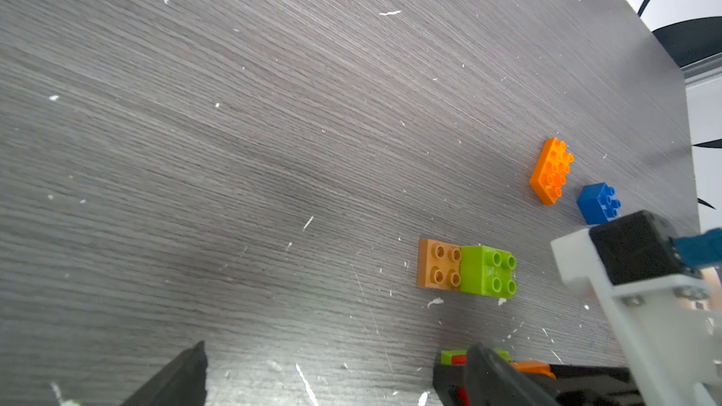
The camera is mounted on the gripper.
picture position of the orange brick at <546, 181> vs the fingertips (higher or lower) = Higher.
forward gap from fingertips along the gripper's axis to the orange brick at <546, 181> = 19 cm.
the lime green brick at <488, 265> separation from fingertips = 15 cm.
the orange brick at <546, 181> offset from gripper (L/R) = Right by 21 cm.
